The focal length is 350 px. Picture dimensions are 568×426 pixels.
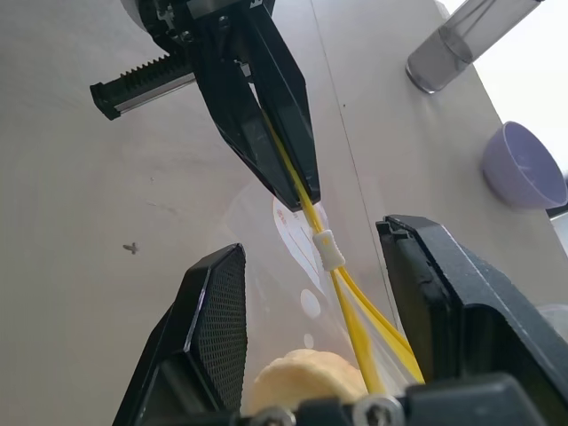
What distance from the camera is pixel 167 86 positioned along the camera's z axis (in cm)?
15.9

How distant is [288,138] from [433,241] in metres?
0.070

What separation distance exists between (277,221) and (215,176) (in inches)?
2.35

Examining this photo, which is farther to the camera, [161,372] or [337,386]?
[337,386]

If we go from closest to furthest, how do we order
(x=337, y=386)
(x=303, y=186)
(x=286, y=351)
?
(x=303, y=186) < (x=337, y=386) < (x=286, y=351)

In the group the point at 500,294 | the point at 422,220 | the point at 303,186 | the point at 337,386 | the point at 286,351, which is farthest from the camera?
the point at 286,351

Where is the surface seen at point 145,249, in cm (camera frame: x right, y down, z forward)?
(-8.3, 2.3, 21.5)

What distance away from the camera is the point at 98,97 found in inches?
6.11

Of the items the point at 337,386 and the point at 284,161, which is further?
the point at 337,386

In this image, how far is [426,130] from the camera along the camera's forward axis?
51.4cm

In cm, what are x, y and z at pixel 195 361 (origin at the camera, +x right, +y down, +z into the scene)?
(-1.6, 2.7, 6.4)

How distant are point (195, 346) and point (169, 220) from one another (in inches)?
7.10

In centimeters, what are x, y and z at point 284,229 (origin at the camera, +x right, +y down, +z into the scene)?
(0.3, 1.4, 27.8)

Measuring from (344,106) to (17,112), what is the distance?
32.3cm

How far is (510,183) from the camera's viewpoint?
47.2 cm

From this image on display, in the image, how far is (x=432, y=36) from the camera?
1.592ft

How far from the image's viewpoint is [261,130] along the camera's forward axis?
129 millimetres

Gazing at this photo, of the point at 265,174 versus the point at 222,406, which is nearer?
the point at 222,406

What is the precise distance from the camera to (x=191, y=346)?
2.50 inches

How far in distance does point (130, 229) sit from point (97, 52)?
0.483ft

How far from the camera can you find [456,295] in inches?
2.39

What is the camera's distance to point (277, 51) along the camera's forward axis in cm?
13.1
